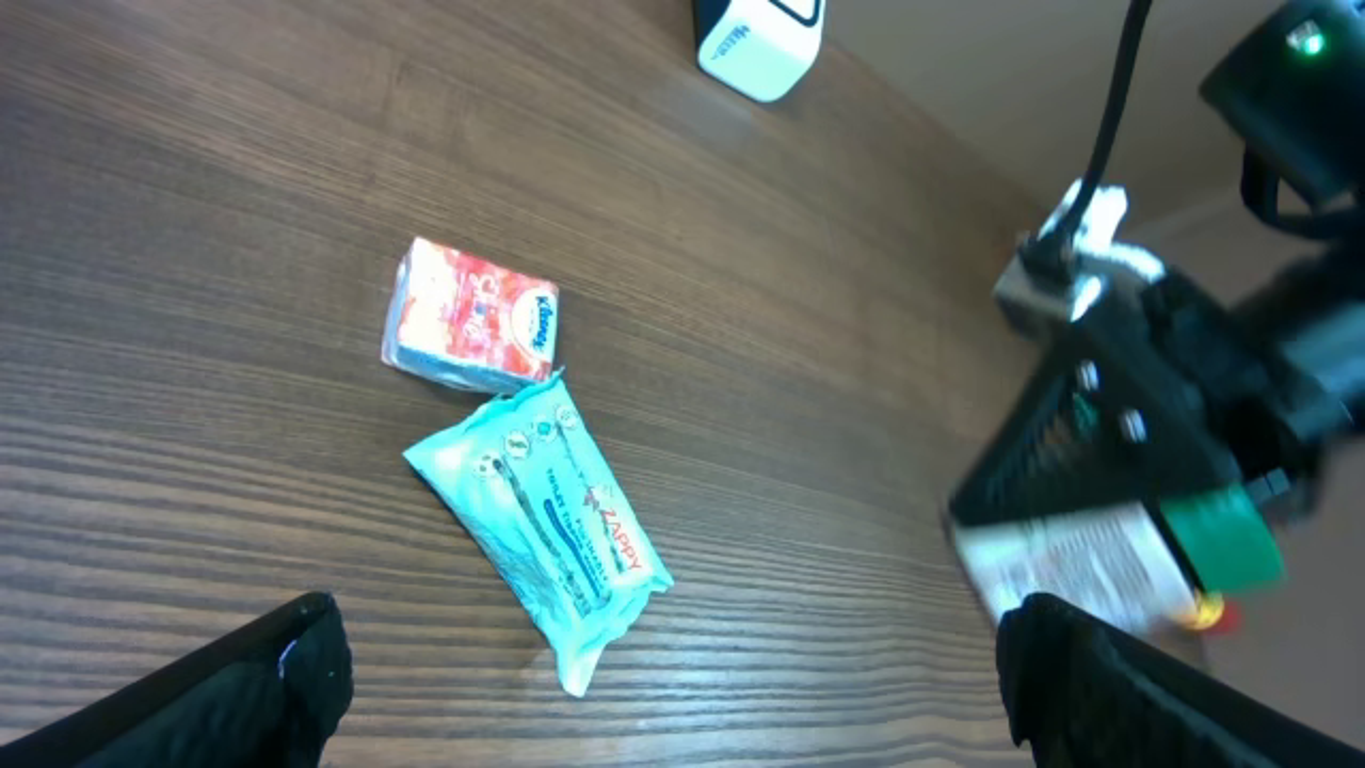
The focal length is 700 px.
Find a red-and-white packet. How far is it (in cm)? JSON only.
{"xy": [472, 329], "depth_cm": 30.3}
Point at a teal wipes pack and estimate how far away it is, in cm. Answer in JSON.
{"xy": [515, 468], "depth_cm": 29.2}
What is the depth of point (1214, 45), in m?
0.681
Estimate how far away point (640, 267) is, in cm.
41.9
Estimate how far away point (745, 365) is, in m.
0.450
